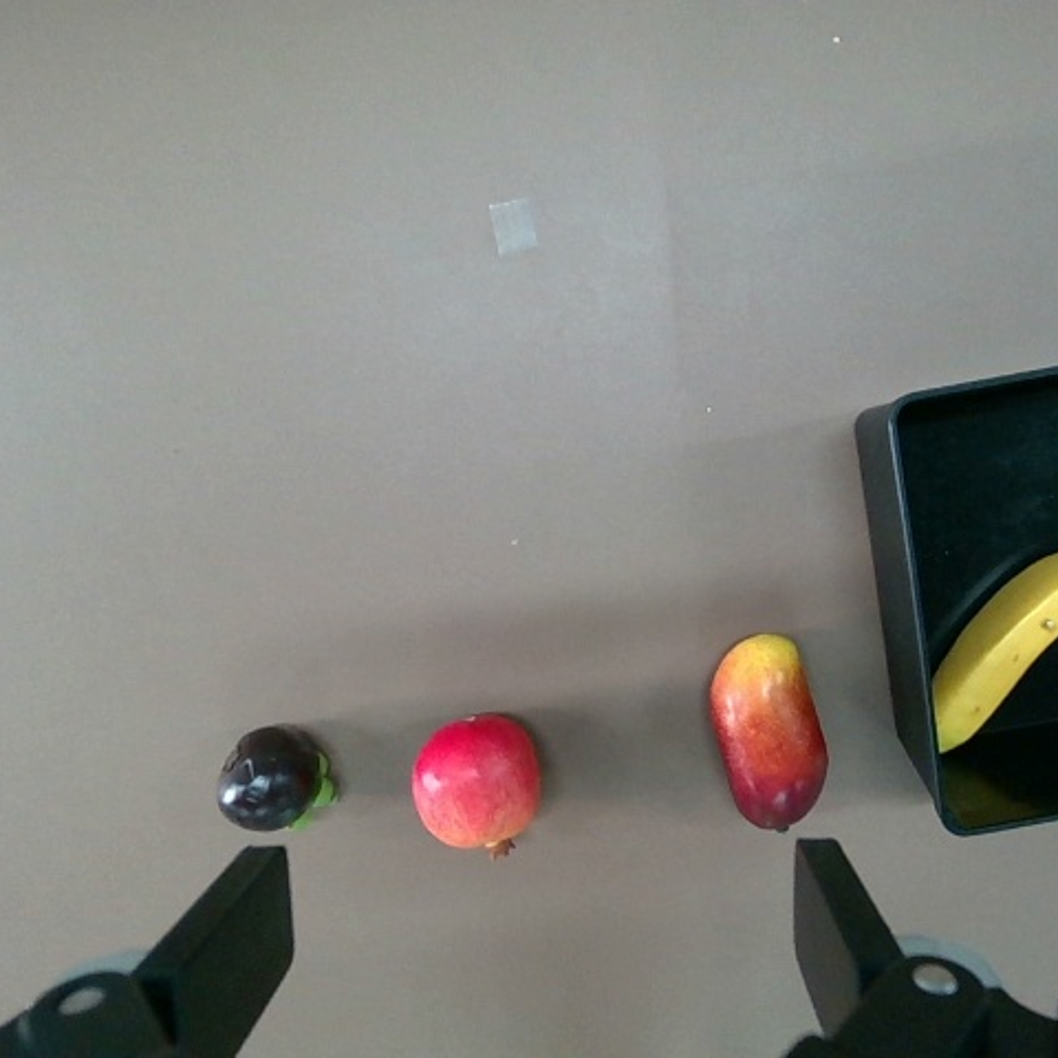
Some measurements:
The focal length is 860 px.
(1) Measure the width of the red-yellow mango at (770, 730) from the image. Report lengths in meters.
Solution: 0.062 m
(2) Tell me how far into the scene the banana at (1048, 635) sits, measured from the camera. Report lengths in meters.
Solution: 0.504 m
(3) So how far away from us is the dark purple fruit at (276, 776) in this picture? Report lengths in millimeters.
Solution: 515 mm
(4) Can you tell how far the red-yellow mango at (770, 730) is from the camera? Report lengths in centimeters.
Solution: 50.6 cm
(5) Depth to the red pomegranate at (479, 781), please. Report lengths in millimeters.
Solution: 501 mm
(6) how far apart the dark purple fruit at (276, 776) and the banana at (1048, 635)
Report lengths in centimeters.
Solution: 47.0 cm
